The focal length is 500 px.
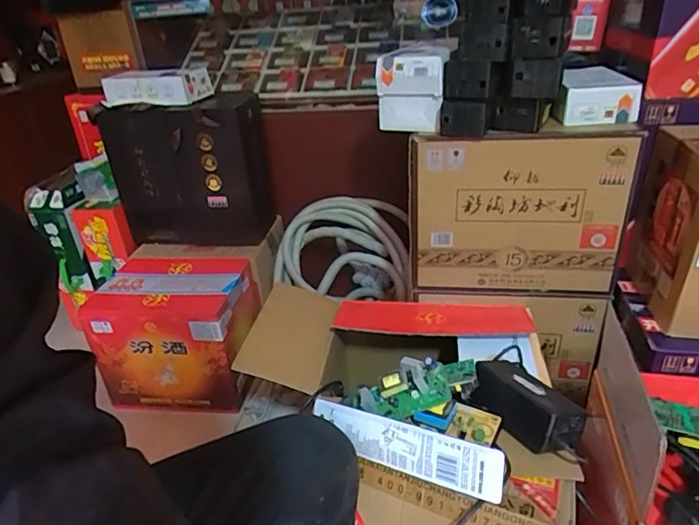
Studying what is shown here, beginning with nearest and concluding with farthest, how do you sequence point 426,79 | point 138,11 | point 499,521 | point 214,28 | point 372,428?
point 499,521, point 372,428, point 426,79, point 138,11, point 214,28

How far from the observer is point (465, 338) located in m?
0.902

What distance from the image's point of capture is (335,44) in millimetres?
1282

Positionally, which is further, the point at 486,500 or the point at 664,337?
the point at 664,337

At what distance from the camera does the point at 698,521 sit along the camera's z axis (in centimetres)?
57.0

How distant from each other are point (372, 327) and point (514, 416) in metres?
0.312

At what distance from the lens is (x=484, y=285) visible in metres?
0.983

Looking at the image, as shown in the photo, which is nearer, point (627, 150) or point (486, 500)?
point (486, 500)

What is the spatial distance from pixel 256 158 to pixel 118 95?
13.51 inches

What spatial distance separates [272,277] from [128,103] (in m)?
0.536

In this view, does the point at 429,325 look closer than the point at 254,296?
Yes

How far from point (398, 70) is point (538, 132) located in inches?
10.17

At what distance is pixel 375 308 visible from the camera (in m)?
0.993

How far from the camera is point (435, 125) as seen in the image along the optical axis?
2.789ft

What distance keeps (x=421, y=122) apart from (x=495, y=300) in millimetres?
385

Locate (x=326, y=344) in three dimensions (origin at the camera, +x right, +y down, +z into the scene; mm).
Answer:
(-42, 151, 915)

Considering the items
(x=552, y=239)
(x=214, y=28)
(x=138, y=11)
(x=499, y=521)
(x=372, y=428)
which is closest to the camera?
(x=499, y=521)

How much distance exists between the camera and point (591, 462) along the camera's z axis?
0.872 m

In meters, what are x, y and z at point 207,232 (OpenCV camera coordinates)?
(-0.360, -0.077, 1.260)

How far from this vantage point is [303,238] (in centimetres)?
133.4

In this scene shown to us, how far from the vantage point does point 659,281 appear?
2.790 feet

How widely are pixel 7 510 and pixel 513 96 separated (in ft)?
2.703

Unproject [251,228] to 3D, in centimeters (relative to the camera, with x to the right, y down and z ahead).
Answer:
(-25.1, -8.8, 127.6)
